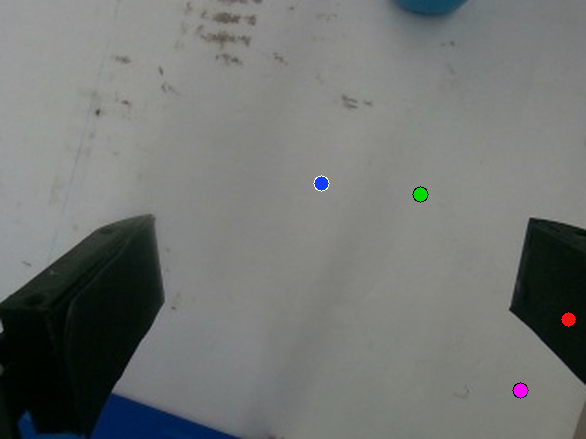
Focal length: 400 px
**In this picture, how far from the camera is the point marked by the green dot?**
0.207 metres.

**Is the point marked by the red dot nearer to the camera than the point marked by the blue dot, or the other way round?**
The point marked by the red dot.

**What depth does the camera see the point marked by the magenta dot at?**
0.205 metres.

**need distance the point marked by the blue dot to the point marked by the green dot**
0.052 metres.

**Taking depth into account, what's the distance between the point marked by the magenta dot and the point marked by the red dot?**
0.160 metres.

